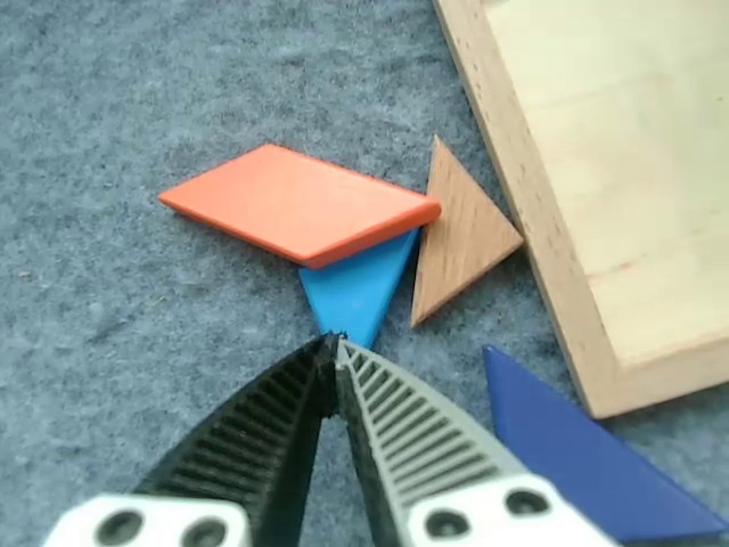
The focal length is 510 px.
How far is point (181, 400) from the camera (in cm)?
13.8
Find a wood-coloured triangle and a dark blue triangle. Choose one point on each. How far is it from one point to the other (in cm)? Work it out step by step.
Wood-coloured triangle: at (461, 234), depth ~ 12.0 cm
Dark blue triangle: at (570, 467), depth ~ 11.2 cm
Difference across the image ~ 5.6 cm
Depth difference = 12.0 - 11.2 = 0.8 cm
Total distance = sqrt(difference across the image**2 + depth difference**2) = sqrt(5.6**2 + 0.8**2) = 5.7 cm
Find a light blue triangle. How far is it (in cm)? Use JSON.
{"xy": [359, 291], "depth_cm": 12.4}
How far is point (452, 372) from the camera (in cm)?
12.8
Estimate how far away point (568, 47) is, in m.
0.127
